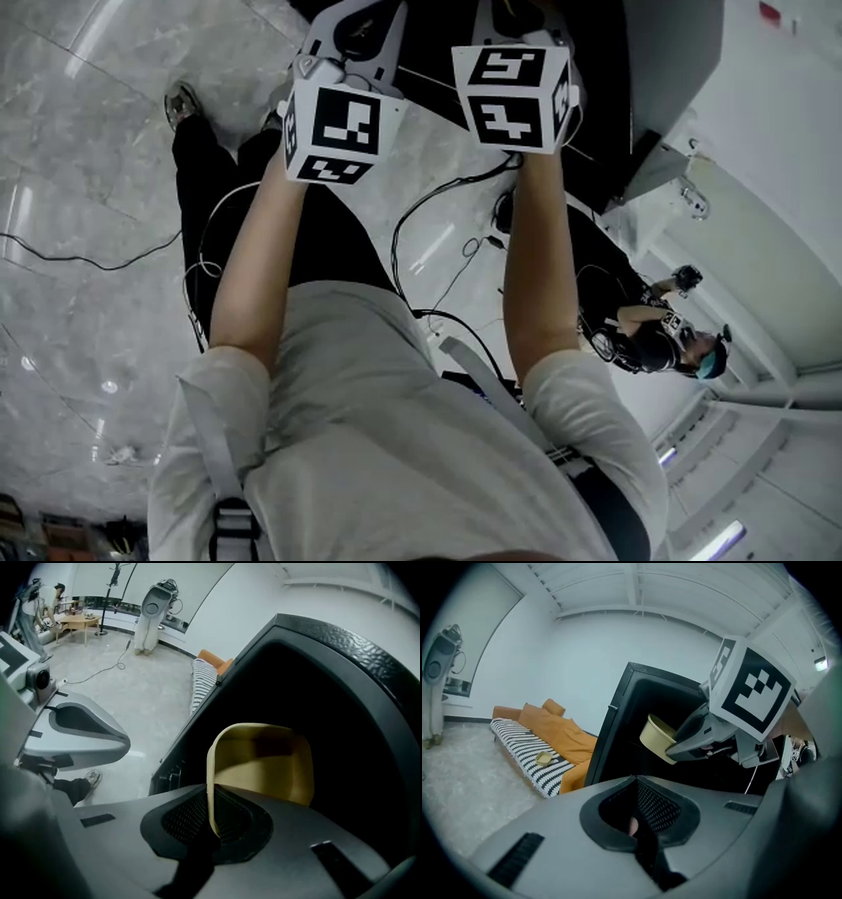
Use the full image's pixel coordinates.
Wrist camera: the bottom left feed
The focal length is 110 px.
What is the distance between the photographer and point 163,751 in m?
0.948

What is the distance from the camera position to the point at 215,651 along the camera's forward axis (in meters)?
2.004

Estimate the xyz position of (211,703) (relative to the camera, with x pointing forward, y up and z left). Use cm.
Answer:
(14.5, 3.9, -0.1)

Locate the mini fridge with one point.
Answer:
(354, 657)

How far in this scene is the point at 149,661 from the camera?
4.670 ft

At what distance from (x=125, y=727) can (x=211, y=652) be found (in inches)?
88.26

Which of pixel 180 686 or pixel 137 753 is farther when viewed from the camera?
pixel 180 686

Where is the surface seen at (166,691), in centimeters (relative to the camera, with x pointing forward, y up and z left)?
(134.3, 55.1, 59.1)

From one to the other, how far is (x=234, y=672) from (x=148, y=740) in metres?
1.030

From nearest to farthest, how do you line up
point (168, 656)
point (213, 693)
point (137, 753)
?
point (213, 693) < point (137, 753) < point (168, 656)

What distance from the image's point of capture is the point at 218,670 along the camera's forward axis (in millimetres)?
1615

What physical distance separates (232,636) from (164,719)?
2.145 metres

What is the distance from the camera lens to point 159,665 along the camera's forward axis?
4.938 feet

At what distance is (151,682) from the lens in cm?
126.6

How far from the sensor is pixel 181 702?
1377mm

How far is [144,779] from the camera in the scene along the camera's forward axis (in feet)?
2.430

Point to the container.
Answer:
[263,762]

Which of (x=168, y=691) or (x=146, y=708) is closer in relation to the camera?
(x=146, y=708)

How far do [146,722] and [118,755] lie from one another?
107.6 cm
